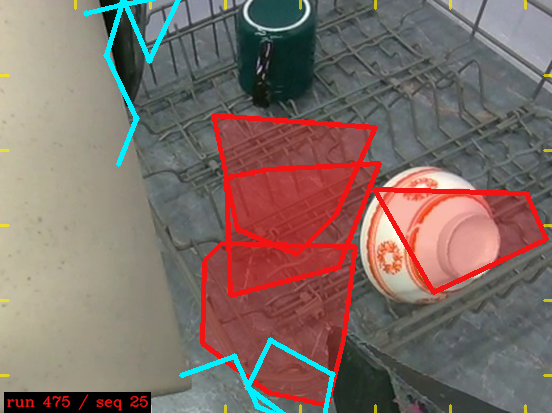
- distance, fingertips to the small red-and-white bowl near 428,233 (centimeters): 28.0
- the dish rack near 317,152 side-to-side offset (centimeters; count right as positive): +12.0
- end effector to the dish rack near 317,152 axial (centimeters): 37.0
